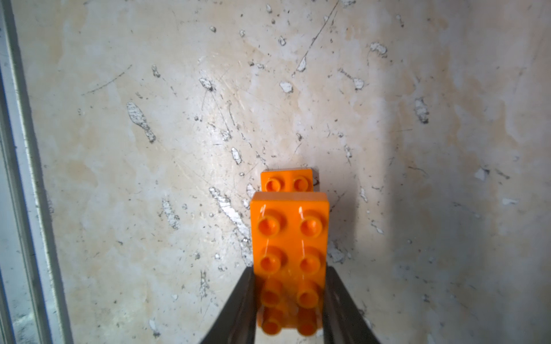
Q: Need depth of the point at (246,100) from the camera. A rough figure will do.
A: 122 millimetres
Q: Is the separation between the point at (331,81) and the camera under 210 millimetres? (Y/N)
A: Y
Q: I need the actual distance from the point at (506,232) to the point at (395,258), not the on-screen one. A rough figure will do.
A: 68 millimetres
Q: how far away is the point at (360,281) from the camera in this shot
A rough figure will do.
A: 130 millimetres
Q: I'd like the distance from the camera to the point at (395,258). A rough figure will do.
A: 127 millimetres
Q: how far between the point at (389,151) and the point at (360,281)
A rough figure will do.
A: 82 millimetres
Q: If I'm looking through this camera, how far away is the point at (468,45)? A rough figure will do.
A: 112 millimetres
